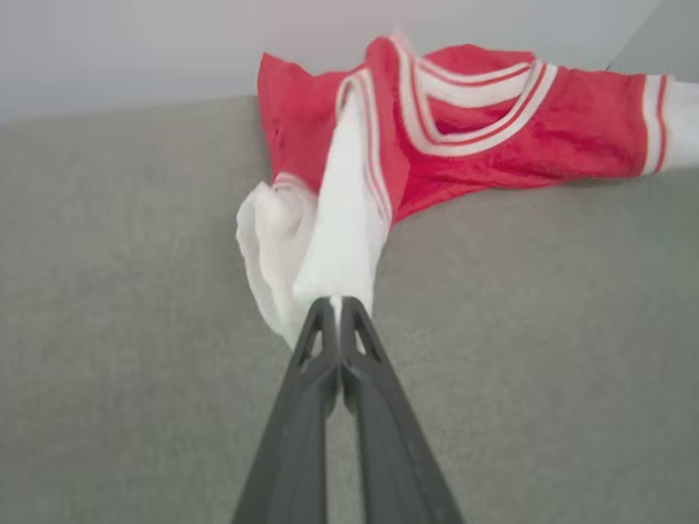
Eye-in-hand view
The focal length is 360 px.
Prompt: What's the distance from my viewpoint to pixel <463, 103>?
a) 79 mm b) 145 mm c) 488 mm d) 265 mm
Response: d)

Prompt: Depth-wise, pixel <47, 309> or the shirt at pixel <496, 136>: which comes first?
a) the shirt at pixel <496, 136> b) pixel <47, 309>
Response: b)

Prompt: If I'm looking through this camera, how far away is pixel <611, 465>?
a) 225 mm b) 53 mm c) 109 mm
Response: a)

